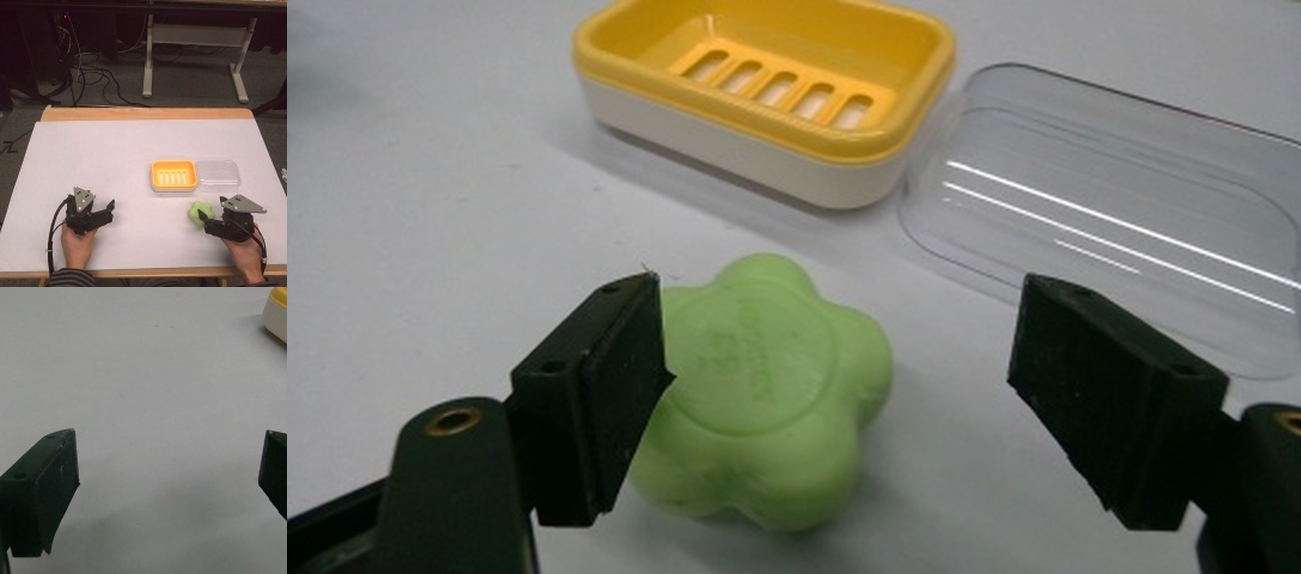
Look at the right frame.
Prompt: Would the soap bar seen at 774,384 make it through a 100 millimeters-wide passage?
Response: Yes

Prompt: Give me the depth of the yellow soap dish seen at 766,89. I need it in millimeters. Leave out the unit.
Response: 223

